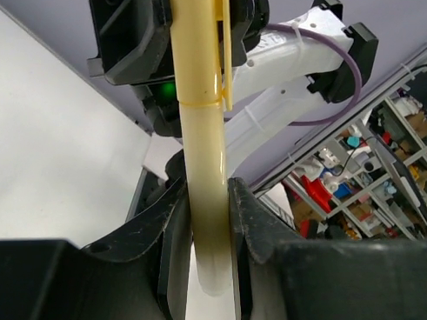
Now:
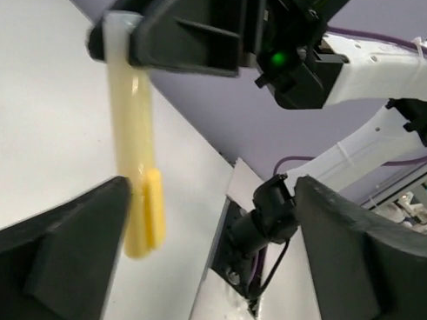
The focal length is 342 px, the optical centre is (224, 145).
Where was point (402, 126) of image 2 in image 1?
[306, 87]
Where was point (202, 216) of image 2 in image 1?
[114, 192]
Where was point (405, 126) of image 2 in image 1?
[309, 87]
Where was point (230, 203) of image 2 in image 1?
[147, 173]
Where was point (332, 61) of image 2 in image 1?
hidden
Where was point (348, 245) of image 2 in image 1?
on the gripper
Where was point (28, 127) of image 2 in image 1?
out of view
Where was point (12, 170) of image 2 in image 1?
out of view
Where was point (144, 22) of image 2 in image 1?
moved
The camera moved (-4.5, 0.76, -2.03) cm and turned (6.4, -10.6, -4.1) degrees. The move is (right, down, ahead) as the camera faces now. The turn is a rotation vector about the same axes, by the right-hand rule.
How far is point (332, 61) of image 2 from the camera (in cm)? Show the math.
Same point in image 1: hidden, so can't triangulate
Estimated depth ≈ 31.6 cm
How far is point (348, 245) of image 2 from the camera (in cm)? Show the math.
Same point in image 1: it moves with the camera, so can't triangulate
Estimated depth ≈ 8.9 cm
